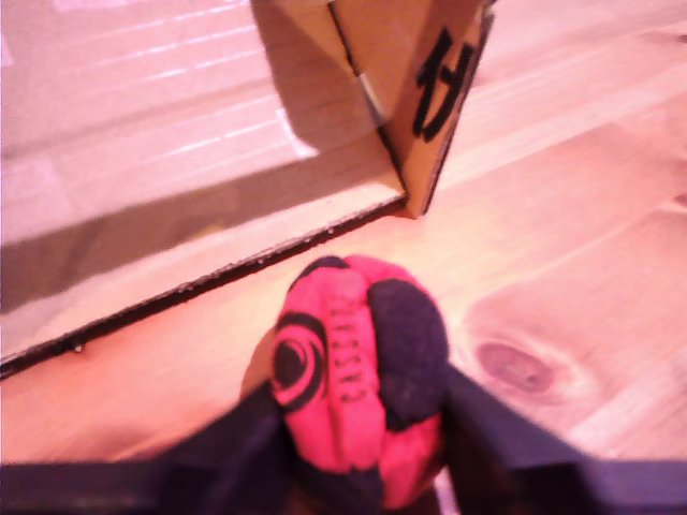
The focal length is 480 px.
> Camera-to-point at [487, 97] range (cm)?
About 22.2 centimeters from the camera.
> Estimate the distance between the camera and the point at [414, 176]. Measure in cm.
The depth is 16.3 centimeters.
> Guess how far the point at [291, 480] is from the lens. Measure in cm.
The depth is 10.7 centimeters.
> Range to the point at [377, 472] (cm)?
Depth: 9.0 centimeters.
